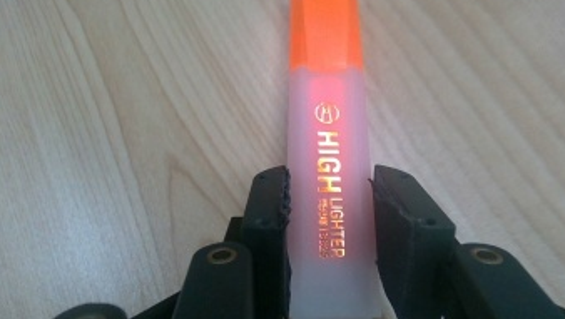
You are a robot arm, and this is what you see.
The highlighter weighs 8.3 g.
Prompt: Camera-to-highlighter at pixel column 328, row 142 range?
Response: 9.2 cm

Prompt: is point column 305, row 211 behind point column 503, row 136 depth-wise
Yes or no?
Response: no

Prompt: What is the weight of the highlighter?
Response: 8.3 g

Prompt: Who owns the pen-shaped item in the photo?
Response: The photo doesn't show who owns it, so I can't tell.

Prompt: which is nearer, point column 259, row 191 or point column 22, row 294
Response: point column 259, row 191

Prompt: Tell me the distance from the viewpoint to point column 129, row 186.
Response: 12.3 cm

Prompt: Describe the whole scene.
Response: A highlighter with an orange cap and a pale, pinkish body with shiny lettering sits between two black gripper fingers. Behind it is a light surface with a wood-grain pattern.

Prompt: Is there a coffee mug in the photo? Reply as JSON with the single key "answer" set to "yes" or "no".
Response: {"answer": "no"}

